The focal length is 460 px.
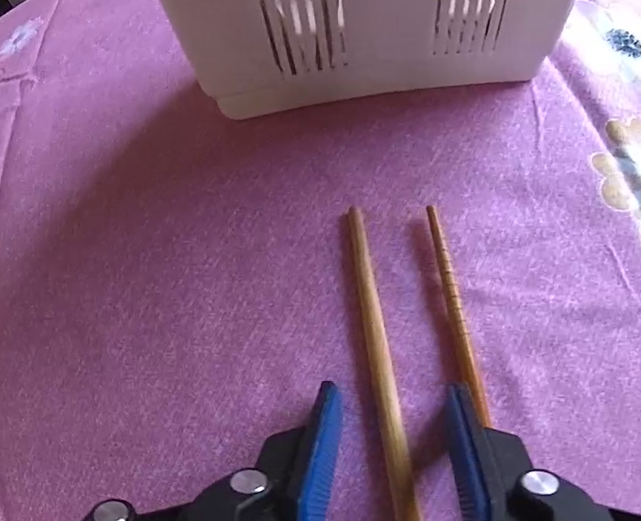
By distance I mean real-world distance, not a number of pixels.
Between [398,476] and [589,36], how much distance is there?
20.7cm

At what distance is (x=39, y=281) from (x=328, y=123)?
131 millimetres

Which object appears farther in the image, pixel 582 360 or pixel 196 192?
pixel 196 192

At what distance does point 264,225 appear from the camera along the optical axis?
15.3 centimetres

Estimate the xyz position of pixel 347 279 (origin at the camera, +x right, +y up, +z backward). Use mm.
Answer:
(8, -6, -142)

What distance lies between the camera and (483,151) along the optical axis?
0.502ft

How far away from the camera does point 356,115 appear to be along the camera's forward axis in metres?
0.166

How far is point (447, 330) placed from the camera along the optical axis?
0.131 metres

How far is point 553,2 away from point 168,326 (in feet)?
0.554

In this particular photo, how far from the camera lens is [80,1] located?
0.245m

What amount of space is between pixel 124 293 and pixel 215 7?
0.324 feet

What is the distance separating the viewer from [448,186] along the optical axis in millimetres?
149

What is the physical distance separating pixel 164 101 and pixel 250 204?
0.073 metres

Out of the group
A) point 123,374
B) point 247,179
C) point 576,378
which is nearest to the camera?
point 576,378

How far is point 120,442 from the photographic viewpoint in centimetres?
13.2

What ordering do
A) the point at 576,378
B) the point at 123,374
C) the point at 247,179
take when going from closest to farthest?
the point at 576,378, the point at 123,374, the point at 247,179

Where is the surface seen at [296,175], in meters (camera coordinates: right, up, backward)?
(-0.009, 0.030, -0.159)

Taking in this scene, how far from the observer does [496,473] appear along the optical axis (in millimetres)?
77

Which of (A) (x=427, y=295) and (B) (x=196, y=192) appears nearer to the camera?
(A) (x=427, y=295)

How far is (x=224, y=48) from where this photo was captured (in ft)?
0.445

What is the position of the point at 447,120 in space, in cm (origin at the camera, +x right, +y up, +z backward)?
(4.6, 5.3, -16.0)

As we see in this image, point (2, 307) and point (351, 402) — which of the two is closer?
point (351, 402)
